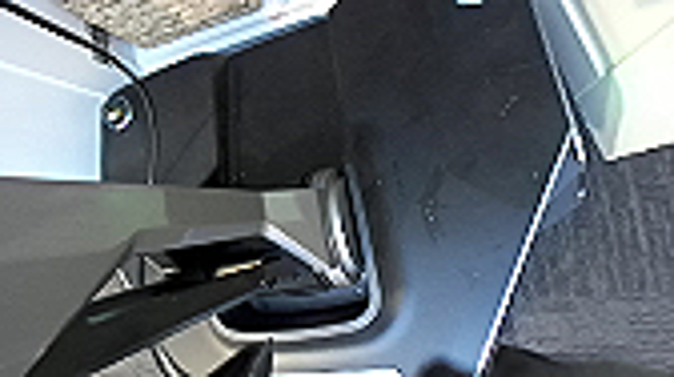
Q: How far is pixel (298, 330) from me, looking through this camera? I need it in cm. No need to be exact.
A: The camera sees pixel (298, 330) at a depth of 39cm.
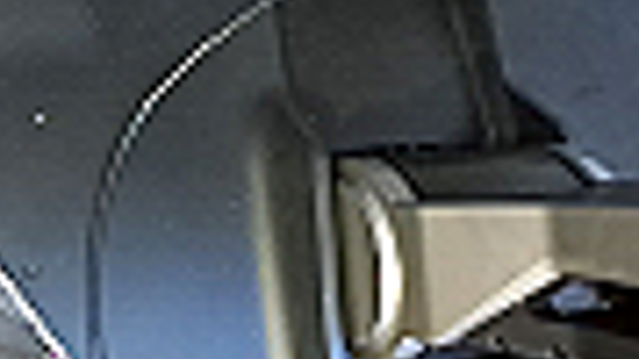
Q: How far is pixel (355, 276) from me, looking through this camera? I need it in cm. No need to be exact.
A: The camera sees pixel (355, 276) at a depth of 40cm.
